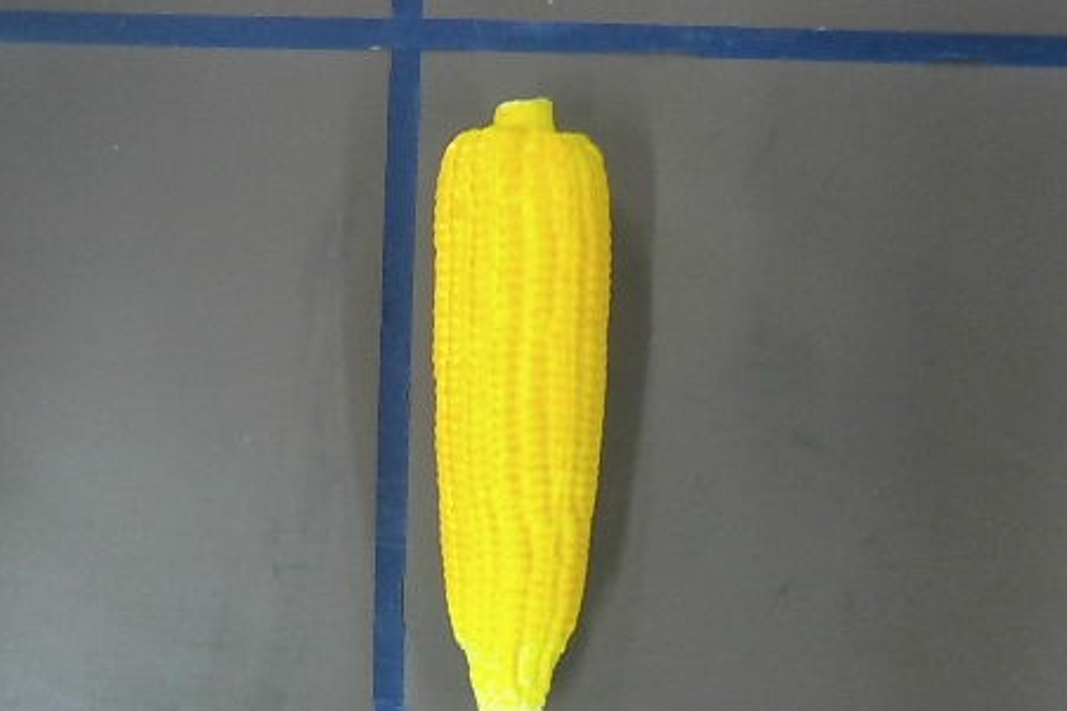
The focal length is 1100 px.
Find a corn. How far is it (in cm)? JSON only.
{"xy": [522, 197], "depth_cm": 30.1}
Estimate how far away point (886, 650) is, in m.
0.347
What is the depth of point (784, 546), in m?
0.347
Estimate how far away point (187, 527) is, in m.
0.350
